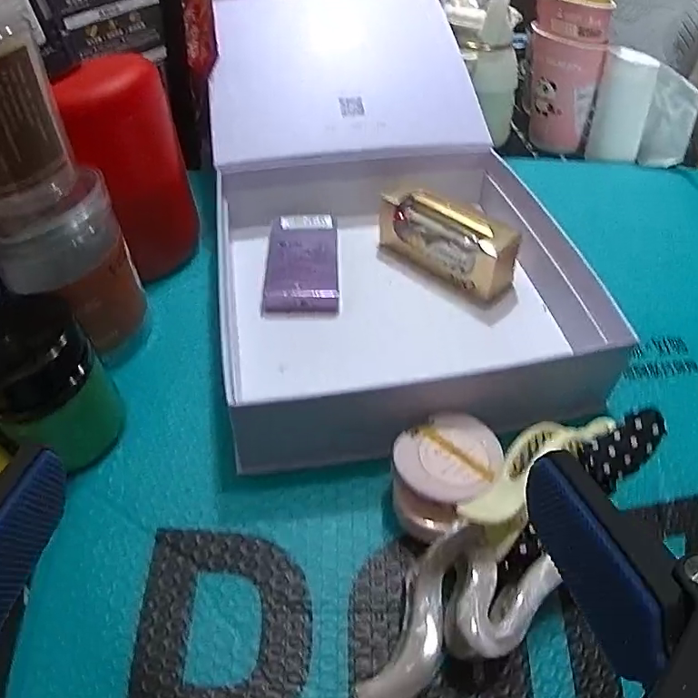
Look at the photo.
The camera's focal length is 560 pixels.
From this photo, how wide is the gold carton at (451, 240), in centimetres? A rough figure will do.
5
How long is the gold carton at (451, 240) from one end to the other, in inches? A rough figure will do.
4
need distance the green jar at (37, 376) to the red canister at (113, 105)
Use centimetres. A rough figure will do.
18
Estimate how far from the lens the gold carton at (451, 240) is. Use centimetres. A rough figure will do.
36
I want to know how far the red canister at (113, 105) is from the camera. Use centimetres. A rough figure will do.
32
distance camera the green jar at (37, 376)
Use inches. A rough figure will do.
10
